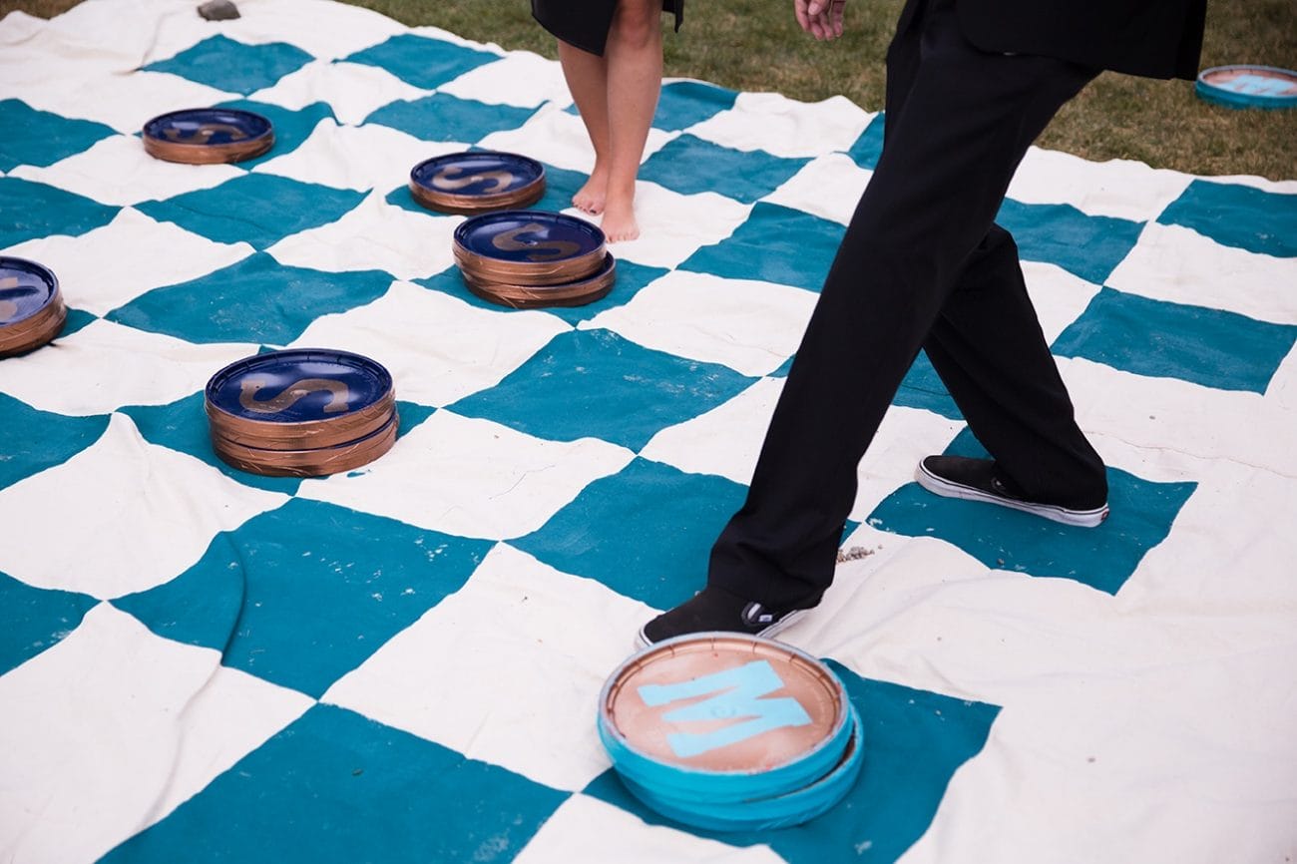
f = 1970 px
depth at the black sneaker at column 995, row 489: 276 centimeters
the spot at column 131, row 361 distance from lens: 309 centimeters
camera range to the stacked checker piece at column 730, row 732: 224 centimeters
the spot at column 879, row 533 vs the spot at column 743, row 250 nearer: the spot at column 879, row 533
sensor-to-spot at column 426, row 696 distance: 237 centimeters
